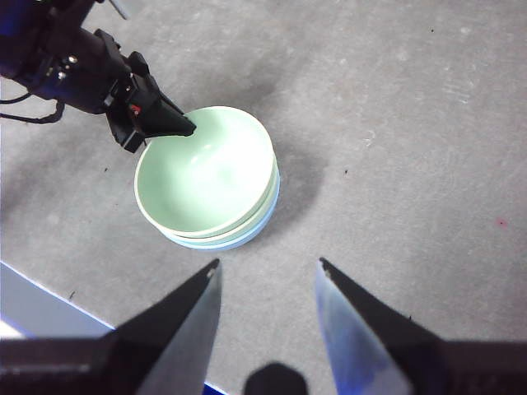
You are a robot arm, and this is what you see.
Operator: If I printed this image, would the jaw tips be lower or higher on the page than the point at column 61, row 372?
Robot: Higher.
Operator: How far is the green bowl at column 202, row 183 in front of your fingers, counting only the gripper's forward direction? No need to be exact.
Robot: 269mm.
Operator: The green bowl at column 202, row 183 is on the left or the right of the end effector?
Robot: Left.
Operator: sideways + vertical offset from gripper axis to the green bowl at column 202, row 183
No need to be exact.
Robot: Left by 74mm; down by 61mm.
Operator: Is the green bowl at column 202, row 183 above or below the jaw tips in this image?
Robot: Above.
